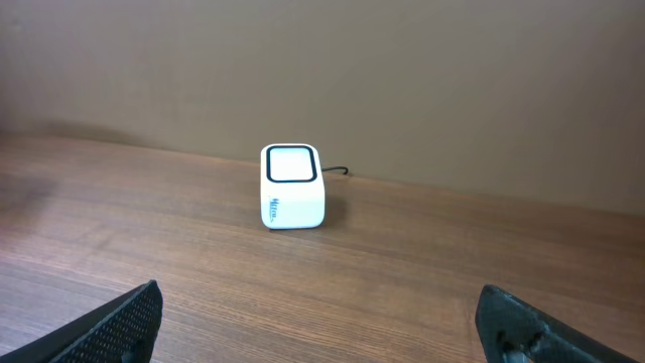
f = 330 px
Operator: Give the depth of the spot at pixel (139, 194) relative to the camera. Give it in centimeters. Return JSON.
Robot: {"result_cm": 54.4}
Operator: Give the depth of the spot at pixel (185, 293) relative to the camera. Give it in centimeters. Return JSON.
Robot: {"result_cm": 34.5}
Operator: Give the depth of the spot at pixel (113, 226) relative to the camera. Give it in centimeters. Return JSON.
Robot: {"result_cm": 45.5}
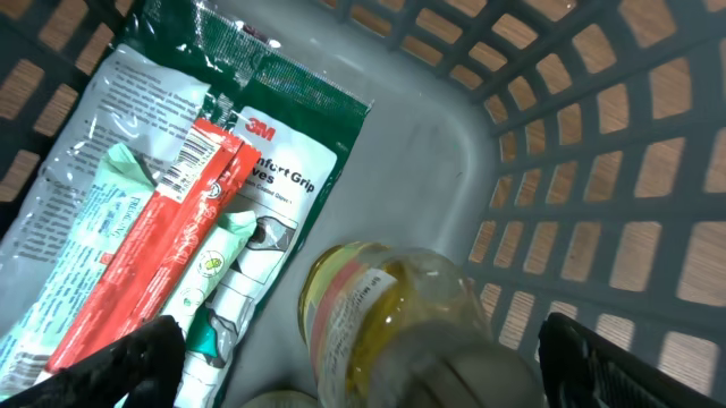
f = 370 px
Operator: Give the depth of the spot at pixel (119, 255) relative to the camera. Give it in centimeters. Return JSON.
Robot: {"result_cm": 16.0}
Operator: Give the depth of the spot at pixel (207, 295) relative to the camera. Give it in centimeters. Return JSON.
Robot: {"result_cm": 17.8}
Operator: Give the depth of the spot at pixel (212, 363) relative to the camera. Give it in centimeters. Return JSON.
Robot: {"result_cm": 18.7}
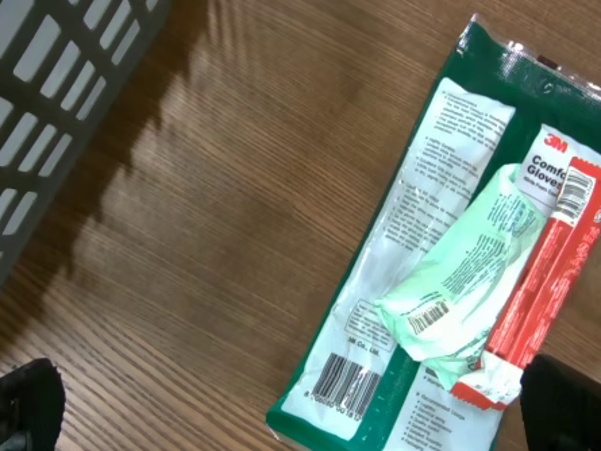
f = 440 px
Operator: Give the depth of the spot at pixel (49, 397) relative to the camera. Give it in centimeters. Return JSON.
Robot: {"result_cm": 8.3}
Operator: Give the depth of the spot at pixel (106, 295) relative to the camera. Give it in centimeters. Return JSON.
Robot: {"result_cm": 28.0}
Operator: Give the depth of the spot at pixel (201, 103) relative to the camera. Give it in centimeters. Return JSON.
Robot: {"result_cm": 29.1}
